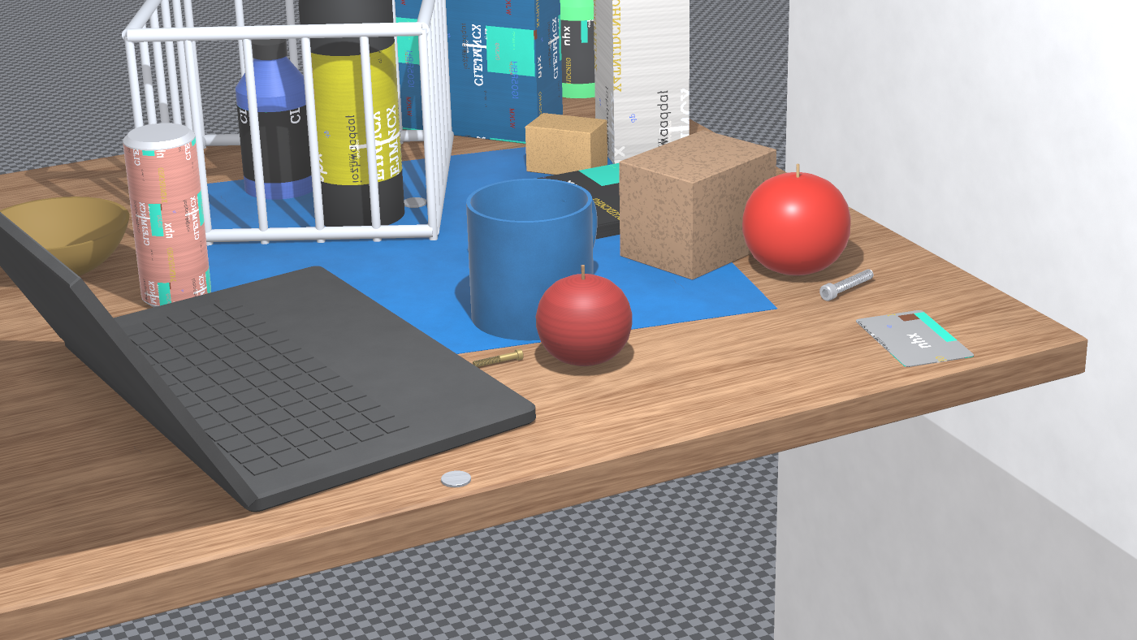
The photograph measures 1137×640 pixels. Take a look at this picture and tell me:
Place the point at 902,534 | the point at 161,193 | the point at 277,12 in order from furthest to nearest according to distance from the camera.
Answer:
the point at 277,12 > the point at 902,534 > the point at 161,193

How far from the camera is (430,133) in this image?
1576mm

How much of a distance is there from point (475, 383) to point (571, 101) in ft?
2.194

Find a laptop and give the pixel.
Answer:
(274,376)

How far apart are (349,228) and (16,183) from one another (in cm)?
35.6

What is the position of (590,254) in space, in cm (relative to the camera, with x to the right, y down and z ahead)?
(1.6, -4.8, 143.4)

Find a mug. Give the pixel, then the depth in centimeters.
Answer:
[525, 249], 139.8 centimeters

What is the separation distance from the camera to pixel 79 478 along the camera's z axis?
1249mm

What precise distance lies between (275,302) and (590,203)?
0.251 m

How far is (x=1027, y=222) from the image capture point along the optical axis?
1812 mm

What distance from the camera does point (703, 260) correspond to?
1.526 meters

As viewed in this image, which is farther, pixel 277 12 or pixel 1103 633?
pixel 277 12

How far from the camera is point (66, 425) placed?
131.9cm

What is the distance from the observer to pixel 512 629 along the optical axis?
8.671 ft

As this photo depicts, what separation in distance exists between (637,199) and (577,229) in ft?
0.462

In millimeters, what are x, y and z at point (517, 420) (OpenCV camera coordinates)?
(-33, 66, 1295)

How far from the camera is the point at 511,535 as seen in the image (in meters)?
2.870

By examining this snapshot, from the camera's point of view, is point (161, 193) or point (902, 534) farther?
point (902, 534)

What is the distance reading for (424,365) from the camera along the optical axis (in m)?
1.364
